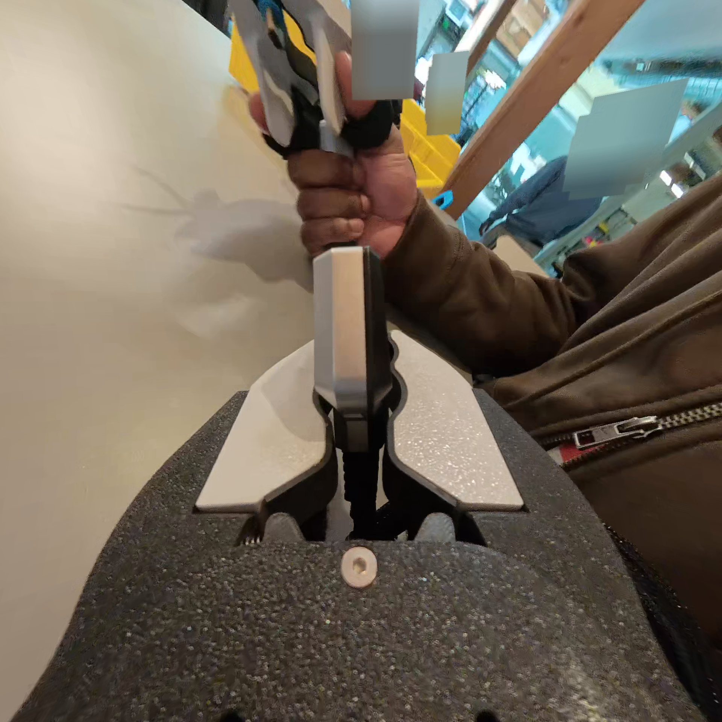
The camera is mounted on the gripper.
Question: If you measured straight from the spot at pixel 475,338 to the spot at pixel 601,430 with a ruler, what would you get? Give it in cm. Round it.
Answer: Approximately 14 cm

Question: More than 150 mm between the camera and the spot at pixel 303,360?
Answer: No

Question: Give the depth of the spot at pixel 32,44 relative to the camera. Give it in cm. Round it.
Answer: Approximately 23 cm

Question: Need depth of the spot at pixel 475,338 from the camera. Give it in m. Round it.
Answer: Approximately 0.30 m

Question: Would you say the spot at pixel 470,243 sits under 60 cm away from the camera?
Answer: Yes

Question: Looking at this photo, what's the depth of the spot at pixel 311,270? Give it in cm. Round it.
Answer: Approximately 27 cm

